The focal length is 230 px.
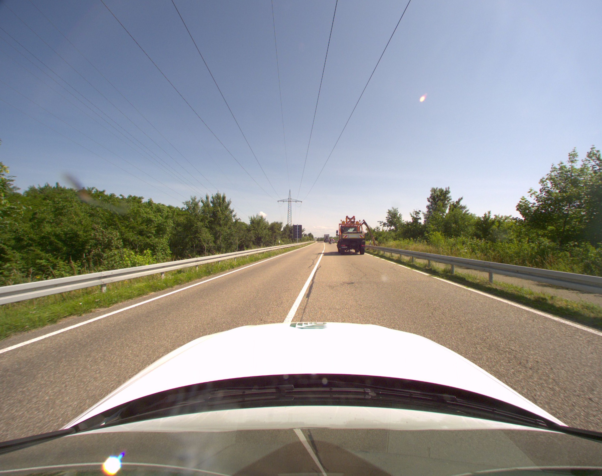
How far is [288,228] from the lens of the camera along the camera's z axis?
64.8 m

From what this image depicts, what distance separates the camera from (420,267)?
1094 cm

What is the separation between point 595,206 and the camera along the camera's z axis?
1063 cm

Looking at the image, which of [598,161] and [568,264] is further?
[598,161]

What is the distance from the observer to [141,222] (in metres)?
15.8

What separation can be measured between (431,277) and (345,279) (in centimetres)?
317

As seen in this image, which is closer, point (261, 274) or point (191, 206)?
point (261, 274)

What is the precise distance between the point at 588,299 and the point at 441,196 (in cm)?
3272

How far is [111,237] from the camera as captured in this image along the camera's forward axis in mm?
12848

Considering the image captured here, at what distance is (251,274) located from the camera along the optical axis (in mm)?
9869

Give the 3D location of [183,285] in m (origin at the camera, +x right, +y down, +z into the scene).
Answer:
(-4.10, 1.63, 7.57)

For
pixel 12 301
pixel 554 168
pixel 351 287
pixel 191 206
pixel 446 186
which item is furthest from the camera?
pixel 446 186

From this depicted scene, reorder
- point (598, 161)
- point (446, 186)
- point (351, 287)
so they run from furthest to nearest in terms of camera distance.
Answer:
point (446, 186), point (598, 161), point (351, 287)

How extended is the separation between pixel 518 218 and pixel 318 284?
1503cm

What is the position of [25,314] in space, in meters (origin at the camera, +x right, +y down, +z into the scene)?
(-4.97, 1.37, 4.00)

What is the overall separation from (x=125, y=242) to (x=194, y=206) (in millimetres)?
9849

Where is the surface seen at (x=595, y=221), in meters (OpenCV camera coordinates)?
(13.81, -0.73, 10.71)

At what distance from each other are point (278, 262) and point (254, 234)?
1032 inches

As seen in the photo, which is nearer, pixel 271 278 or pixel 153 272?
pixel 153 272

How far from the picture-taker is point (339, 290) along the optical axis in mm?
6716

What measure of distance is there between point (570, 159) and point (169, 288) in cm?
2127

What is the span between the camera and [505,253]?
11.2 metres

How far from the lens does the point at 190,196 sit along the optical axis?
24438 millimetres
